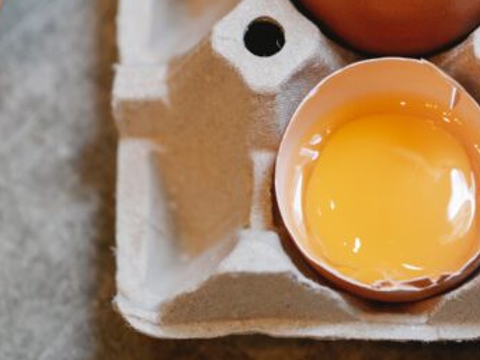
[request] Tell me the distance from the viewpoint to the cracked egg at x=392, y=182. Answer in cm. Tell me briefly.
[reply] Approximately 29.1 cm.
[request] Determine whether the egg yolk at x=390, y=197 is located at a distance greater than 20 cm from the camera. Yes or no?
[reply] yes
[request] Measure how much further back the point at x=23, y=227 is relative to the point at x=463, y=258. Answer in cm. Tell me briefly.
[reply] Around 4.4 cm, I think.
[request] Say the depth of the point at x=316, y=51. Answer in cm. Tell me briefly.
[reply] 29.3 cm.
[request] From the camera, how far is the point at x=361, y=266 (cm)? Tell me briefly.
[reply] Around 28.5 cm.
[request] How distant is the egg yolk at x=390, y=197 from the cracked egg at x=392, y=182 (cm)? Answer in a sentence.
[reply] That's roughly 0.3 cm.
